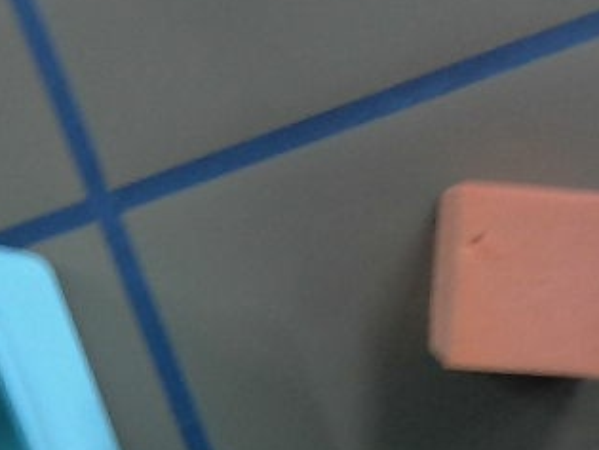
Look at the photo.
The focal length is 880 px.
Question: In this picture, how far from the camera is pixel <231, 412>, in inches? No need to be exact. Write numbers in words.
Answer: Fourteen inches

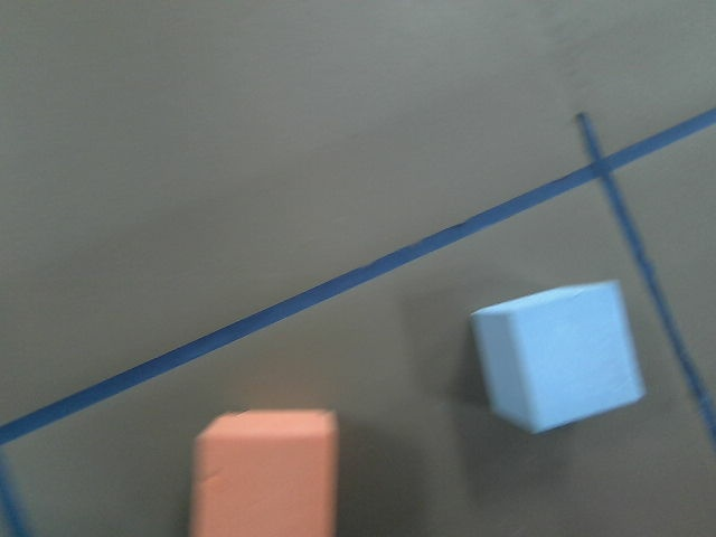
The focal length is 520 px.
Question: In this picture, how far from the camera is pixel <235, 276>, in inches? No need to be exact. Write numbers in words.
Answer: Twelve inches

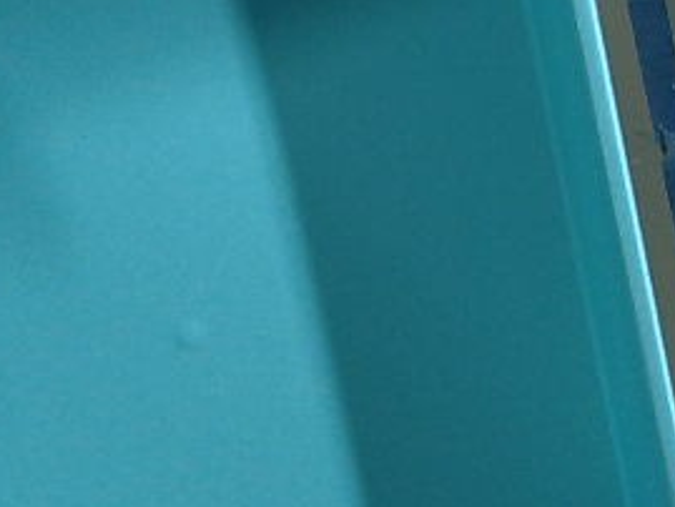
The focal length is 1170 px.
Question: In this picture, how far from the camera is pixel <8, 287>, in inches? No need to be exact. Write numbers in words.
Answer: Fourteen inches

